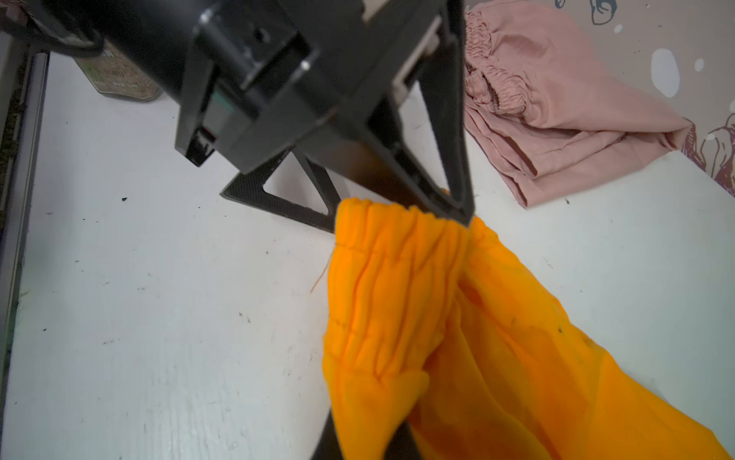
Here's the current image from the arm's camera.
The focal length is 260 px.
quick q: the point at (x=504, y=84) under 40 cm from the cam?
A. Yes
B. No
A
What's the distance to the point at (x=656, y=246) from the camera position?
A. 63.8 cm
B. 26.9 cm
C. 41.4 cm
B
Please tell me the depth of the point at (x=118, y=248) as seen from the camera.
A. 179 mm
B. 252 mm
A
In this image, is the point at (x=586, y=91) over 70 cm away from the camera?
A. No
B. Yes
A
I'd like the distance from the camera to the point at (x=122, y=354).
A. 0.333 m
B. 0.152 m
B
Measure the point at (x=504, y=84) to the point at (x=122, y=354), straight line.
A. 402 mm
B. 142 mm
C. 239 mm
A
